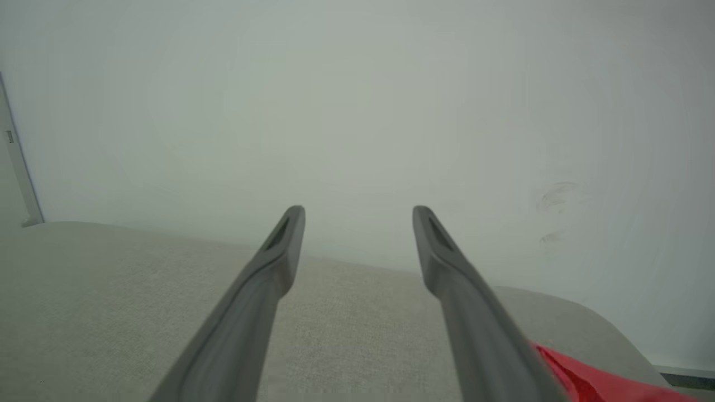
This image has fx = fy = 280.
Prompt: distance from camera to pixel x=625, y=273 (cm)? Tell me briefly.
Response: About 56 cm.

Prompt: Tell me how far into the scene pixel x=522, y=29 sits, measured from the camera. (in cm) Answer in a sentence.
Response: Its depth is about 48 cm.

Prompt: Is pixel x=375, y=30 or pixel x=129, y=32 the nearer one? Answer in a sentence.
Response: That's pixel x=375, y=30.

